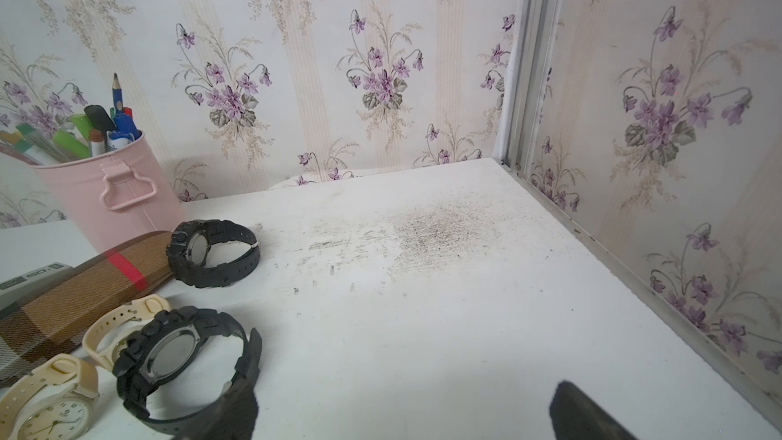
The plaid case seen at column 60, row 304 is located 32 centimetres from the end effector's fingertips.
In the tool frame, the up-or-down offset from the tool line to the cream watch seen at column 46, row 420 is 9 centimetres down.
Relative to the end effector, the cream watch seen at column 46, row 420 falls on the left.
Ignoring sideways offset, the cream watch seen at column 46, row 420 is ahead of the fingertips along the tool axis by 5 centimetres.
